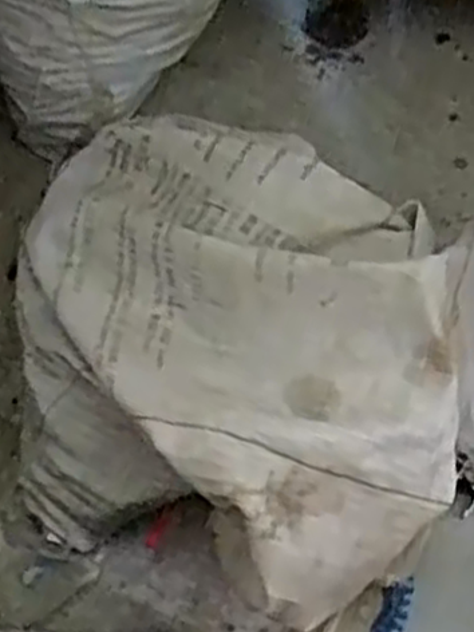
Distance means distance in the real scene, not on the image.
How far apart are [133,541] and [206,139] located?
18.55 inches

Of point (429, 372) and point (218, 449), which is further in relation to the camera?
point (429, 372)

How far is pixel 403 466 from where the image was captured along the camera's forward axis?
0.926 metres

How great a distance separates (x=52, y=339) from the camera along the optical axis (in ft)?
3.263

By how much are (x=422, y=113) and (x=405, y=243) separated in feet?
1.061

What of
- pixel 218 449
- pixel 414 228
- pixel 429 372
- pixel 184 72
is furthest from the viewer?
pixel 184 72

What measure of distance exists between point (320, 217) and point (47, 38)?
39.3 centimetres

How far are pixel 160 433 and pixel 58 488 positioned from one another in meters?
0.226

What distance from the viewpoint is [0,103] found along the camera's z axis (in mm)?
1207

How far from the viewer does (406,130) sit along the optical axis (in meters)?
1.280

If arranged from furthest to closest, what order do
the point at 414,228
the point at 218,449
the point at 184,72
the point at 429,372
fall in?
1. the point at 184,72
2. the point at 414,228
3. the point at 429,372
4. the point at 218,449

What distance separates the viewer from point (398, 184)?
128.9cm

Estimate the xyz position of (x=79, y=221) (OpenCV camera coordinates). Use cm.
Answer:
(-17.4, -10.5, 101.6)

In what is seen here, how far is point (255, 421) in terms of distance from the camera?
0.882 m

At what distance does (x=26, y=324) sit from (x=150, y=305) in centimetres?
15.7

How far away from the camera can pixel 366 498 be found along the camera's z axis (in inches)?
35.97

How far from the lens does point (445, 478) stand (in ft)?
3.140

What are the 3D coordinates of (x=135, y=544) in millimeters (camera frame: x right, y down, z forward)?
(-117, 264, 1092)

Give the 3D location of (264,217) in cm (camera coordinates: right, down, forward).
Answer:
(3.0, -10.7, 99.2)

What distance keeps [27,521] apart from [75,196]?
1.267 feet

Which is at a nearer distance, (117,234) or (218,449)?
(218,449)

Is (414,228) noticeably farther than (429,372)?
Yes

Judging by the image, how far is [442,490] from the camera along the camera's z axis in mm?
957
